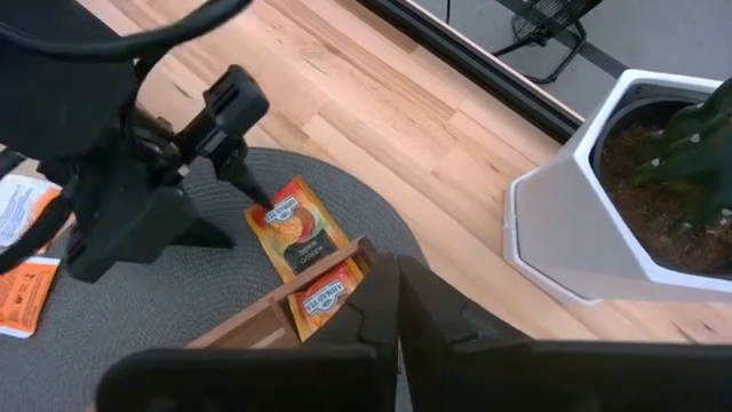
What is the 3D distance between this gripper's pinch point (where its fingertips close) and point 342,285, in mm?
162

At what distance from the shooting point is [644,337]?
31.2cm

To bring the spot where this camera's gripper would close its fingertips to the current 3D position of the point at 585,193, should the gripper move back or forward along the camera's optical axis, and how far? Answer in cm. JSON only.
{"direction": "forward", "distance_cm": 9.8}

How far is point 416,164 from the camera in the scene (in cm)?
35.4

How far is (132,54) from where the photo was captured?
143mm

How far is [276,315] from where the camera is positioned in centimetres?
27.0

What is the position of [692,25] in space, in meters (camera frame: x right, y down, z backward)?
(1.276, -0.708, -1.426)

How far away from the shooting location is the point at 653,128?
234 mm

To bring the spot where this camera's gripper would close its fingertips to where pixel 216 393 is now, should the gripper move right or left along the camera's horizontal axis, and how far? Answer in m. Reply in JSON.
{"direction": "left", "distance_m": 0.025}

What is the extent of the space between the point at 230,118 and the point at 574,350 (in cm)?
23.0

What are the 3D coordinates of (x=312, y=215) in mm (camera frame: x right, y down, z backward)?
(-45, 6, -332)

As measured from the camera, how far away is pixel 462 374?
0.06 meters

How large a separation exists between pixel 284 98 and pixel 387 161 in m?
0.12

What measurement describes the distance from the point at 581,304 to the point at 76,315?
0.43 metres

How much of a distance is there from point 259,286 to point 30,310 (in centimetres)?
18.7

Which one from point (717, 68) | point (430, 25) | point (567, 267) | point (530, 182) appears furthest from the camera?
point (717, 68)

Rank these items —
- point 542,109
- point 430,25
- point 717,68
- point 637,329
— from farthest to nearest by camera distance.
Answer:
1. point 717,68
2. point 430,25
3. point 542,109
4. point 637,329

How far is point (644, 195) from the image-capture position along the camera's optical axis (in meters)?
0.21

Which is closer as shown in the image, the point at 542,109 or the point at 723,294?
the point at 723,294

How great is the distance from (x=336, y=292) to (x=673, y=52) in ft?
5.79

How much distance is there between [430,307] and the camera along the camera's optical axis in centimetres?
7.3

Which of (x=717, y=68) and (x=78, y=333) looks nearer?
(x=78, y=333)

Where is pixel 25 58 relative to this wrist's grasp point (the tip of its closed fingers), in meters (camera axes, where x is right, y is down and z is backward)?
(-0.130, -0.072, -0.022)

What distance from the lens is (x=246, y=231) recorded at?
13.00 inches

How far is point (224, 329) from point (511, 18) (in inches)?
59.70

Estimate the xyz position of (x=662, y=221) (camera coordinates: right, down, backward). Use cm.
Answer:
(16.9, 0.7, -20.7)

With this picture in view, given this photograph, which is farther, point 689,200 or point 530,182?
point 530,182
